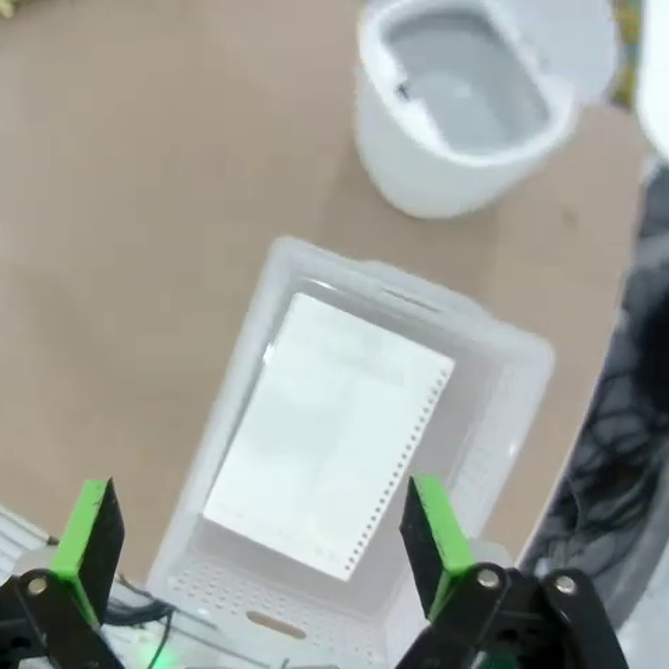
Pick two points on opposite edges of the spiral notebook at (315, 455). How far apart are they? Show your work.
Real size ≈ 21.2 cm
Endpoints: (273, 550), (375, 325)
Size in the image = √((375 - 273)² + (550 - 325)²) = 247 px
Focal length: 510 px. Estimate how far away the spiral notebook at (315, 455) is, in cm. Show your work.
Distance = focal length × real size / size in the image = 510 × 21.2 / 247 = 43.8 cm
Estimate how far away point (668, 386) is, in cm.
119.9
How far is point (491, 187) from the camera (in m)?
0.314
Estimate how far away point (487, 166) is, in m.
0.263
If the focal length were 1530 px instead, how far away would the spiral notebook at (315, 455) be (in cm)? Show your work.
Distance = focal length × real size / size in the image = 1530 × 21.2 / 247 = 131.3 cm
